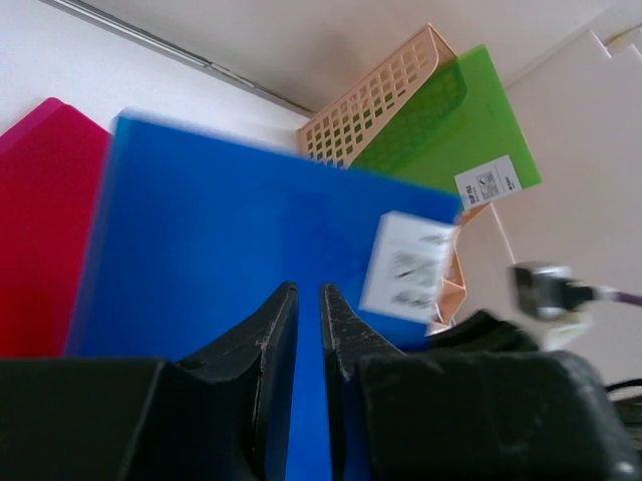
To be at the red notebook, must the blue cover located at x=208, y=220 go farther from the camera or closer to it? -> farther
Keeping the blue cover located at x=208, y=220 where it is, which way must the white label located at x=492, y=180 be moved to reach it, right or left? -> left
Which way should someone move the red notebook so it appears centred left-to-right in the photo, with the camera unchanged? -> right
